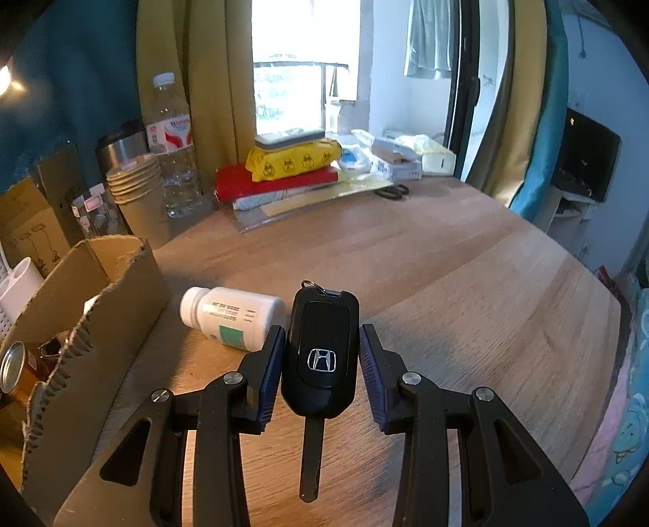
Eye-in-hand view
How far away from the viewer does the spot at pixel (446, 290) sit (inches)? Approximately 8.6 inches.
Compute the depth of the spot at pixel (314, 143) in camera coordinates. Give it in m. The depth is 0.333 meters.
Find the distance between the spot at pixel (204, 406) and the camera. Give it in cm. Close to 6.2 centimeters.
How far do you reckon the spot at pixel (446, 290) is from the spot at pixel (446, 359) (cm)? I get 7.5 centimeters.
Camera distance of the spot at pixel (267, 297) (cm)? That's 16.8 centimeters.
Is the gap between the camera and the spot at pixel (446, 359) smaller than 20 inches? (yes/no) Yes.
